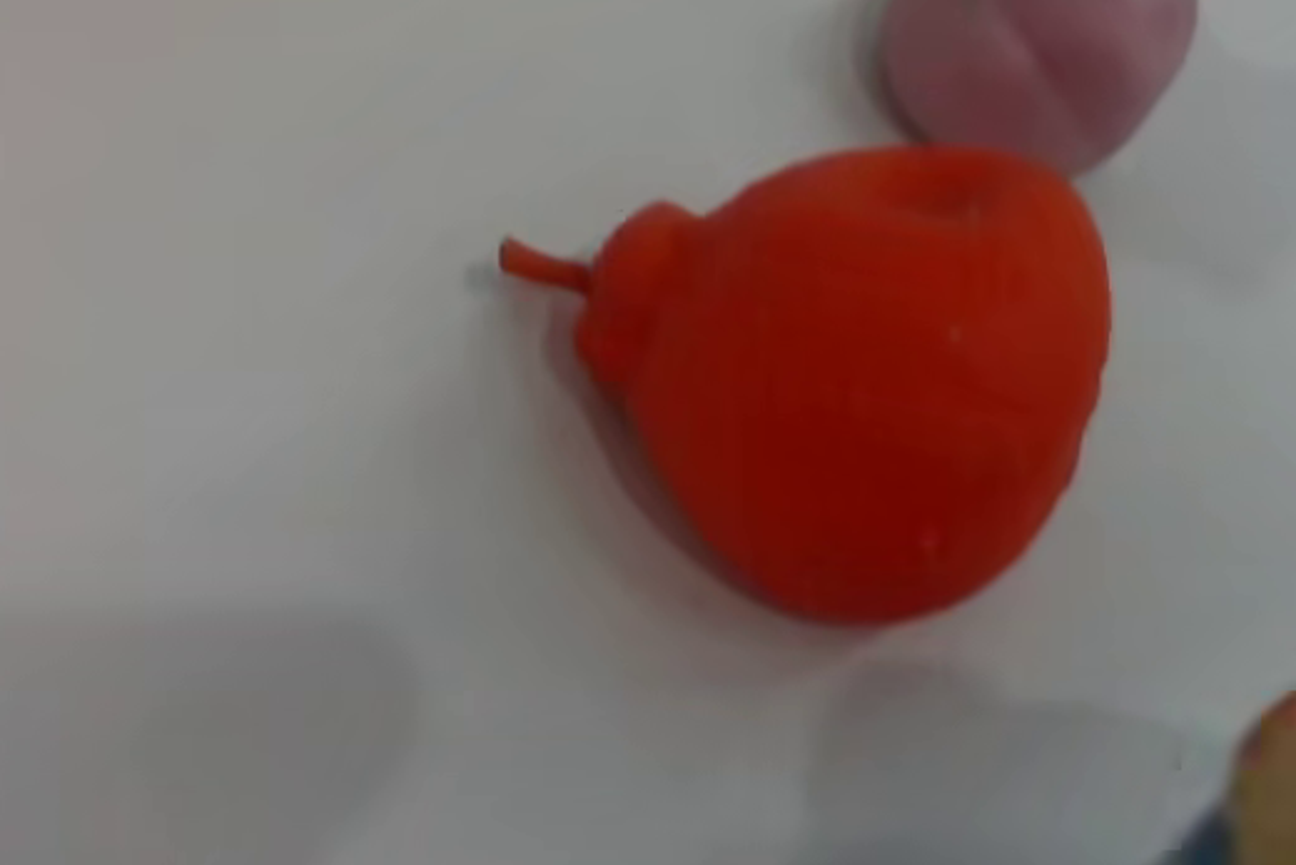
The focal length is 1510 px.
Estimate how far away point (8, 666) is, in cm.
22.6
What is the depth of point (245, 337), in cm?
26.5
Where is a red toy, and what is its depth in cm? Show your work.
Pixel: (853, 360)
Opposite edges: (643, 447), (1108, 323)
Size in pixels = √((1108 - 643)² + (447 - 323)²) = 481 px
True size ≈ 7.6 cm
Distance from the camera = focal length · true size / size in pixels = 1510 · 7.6 / 481 = 23.9 cm
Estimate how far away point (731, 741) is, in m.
0.25
